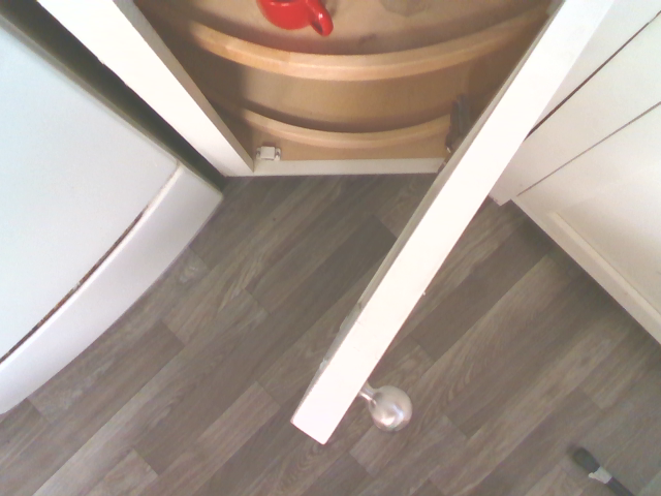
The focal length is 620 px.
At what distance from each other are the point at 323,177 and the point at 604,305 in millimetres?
539

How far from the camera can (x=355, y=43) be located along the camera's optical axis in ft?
2.216

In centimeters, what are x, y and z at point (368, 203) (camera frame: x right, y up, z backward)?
(6.8, 8.3, -111.1)

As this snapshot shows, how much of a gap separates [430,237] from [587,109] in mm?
452

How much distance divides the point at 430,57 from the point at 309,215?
0.503m

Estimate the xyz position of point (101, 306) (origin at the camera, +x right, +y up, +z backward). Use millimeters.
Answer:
(-313, -78, -862)

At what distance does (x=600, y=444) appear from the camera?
108.9 centimetres

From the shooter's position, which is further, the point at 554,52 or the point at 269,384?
the point at 269,384

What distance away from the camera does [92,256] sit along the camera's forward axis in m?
0.758

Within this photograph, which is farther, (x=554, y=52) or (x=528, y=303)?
(x=528, y=303)

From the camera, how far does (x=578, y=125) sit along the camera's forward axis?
702mm

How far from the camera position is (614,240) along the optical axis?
0.874 m

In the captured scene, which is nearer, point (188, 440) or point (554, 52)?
point (554, 52)

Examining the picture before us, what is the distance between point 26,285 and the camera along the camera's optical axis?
26.58 inches

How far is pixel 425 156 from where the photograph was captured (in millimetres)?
1059

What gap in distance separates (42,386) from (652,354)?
106.4cm

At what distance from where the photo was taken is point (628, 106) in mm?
611

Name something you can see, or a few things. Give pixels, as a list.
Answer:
- round silver knob (388,406)
